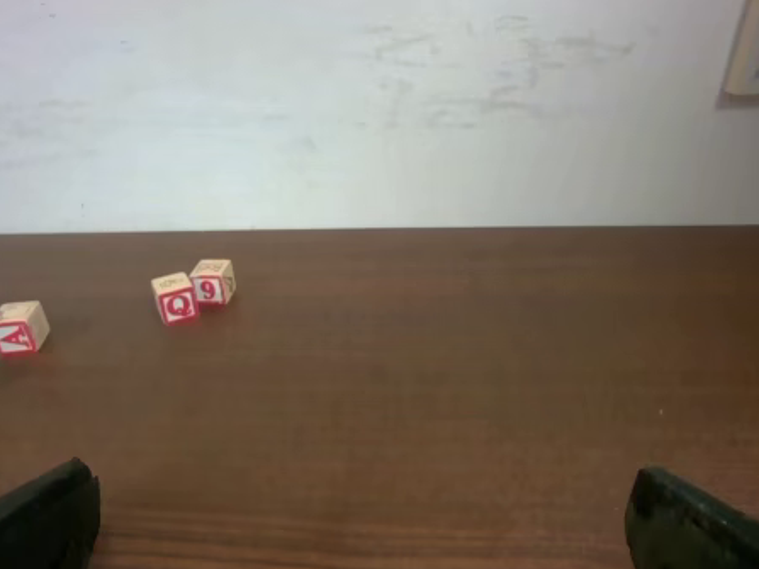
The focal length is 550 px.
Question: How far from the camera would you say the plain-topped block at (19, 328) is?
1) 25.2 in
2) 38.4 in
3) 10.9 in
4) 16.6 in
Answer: 4

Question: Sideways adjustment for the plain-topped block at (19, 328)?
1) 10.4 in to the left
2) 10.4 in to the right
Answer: 1

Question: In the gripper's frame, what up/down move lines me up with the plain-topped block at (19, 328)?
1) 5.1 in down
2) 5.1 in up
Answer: 1

